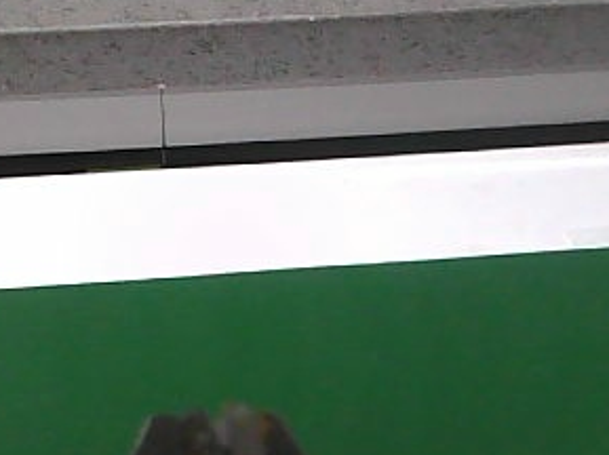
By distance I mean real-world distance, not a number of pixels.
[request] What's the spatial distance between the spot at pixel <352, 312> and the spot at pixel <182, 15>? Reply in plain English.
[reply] The straight-line distance between the spot at pixel <352, 312> and the spot at pixel <182, 15> is 209 millimetres.
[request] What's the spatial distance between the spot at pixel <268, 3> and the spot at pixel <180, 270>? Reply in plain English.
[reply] The straight-line distance between the spot at pixel <268, 3> and the spot at pixel <180, 270> is 151 millimetres.
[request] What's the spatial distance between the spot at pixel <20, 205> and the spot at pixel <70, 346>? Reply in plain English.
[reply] The straight-line distance between the spot at pixel <20, 205> and the spot at pixel <70, 346> is 192 millimetres.
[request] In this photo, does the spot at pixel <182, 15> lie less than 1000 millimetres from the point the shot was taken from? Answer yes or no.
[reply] Yes.
